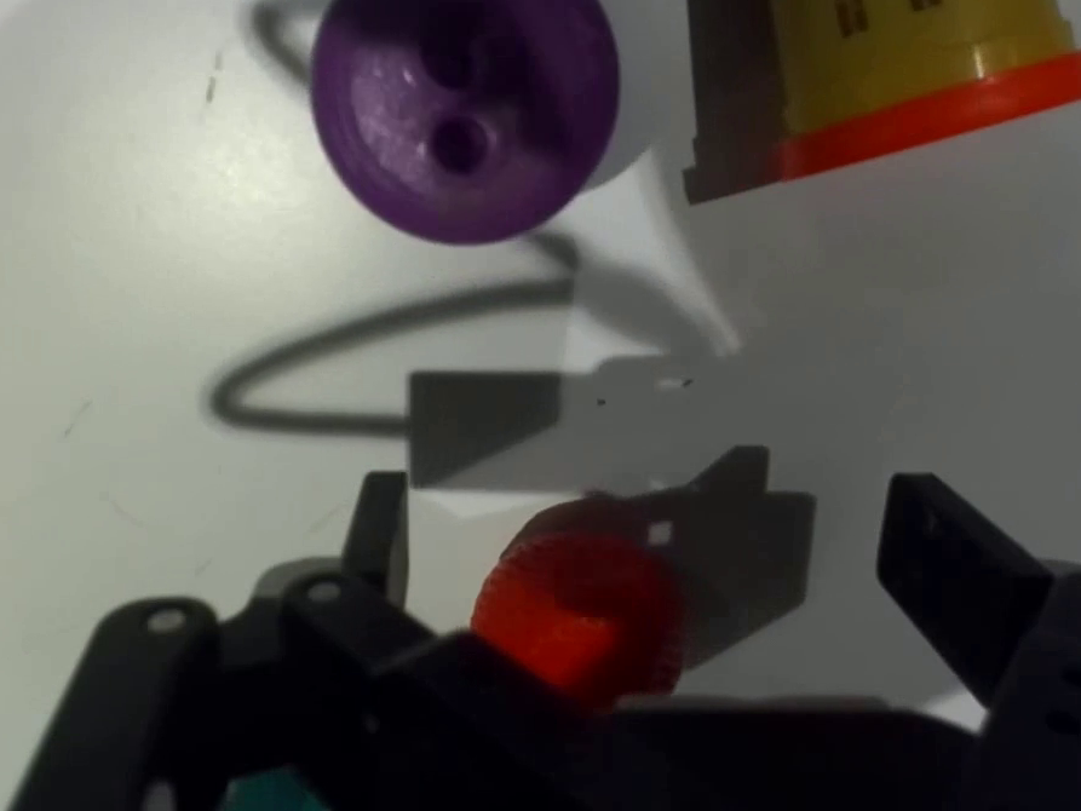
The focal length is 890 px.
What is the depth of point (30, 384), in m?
0.202
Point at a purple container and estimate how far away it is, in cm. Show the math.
Pixel: (463, 62)
Edge pixels: (311, 91), (619, 91)
Size in the image = 619 - 311 = 308 px
Physical size ≈ 4.3 cm
Depth = focal length * physical size / size in the image = 890 * 4.3 / 308 = 12.4 cm
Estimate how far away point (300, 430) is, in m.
0.204
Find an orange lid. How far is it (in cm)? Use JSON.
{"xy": [1034, 88], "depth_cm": 13.3}
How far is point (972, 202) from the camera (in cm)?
18.6
